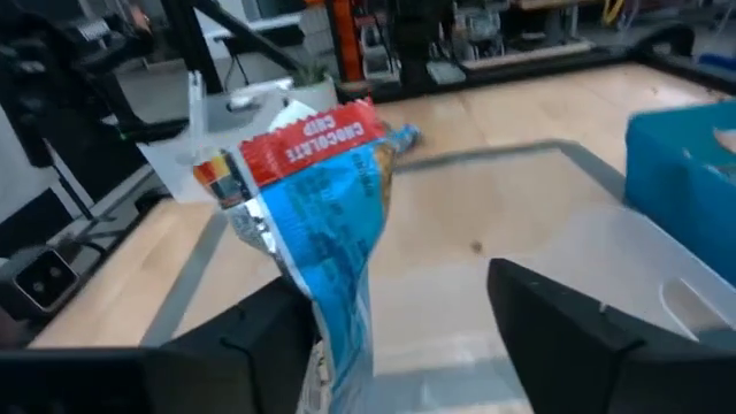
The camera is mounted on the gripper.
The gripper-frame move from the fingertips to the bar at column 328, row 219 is 0.020 meters left, 0.025 meters up and 0.020 meters back.
